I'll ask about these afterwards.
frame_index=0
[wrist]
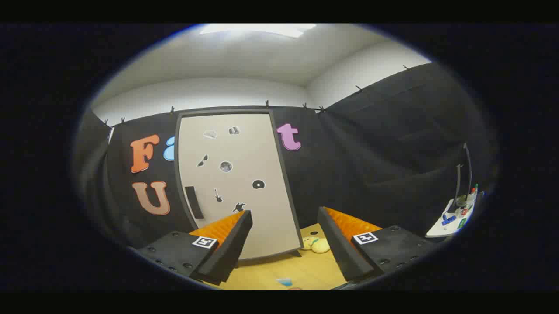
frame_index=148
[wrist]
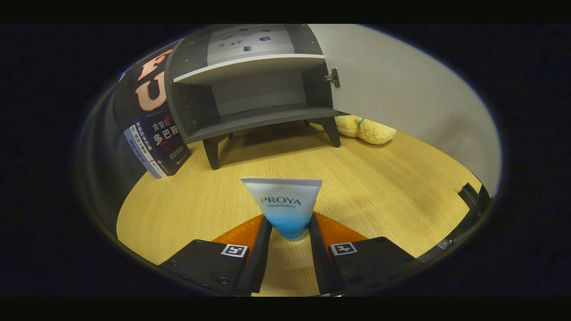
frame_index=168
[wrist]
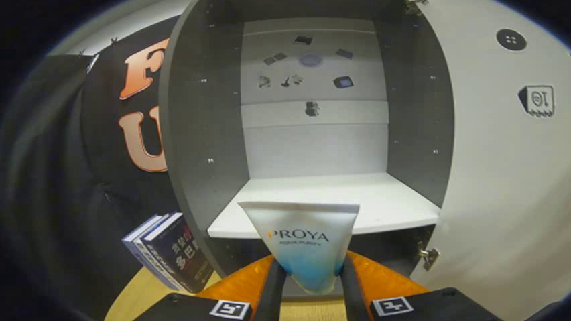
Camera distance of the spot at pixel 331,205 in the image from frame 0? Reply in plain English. I'd estimate 119.6 cm.
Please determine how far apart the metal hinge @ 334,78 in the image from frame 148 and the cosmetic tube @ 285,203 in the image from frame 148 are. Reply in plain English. About 34.3 cm, straight-line.
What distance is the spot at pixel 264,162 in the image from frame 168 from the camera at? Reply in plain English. Roughly 56.8 cm.
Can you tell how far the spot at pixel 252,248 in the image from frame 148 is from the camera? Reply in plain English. Depth: 8.4 cm.
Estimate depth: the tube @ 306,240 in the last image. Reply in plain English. 9.3 cm or so.
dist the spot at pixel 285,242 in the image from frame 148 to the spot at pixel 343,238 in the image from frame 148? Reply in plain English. About 10.6 cm.
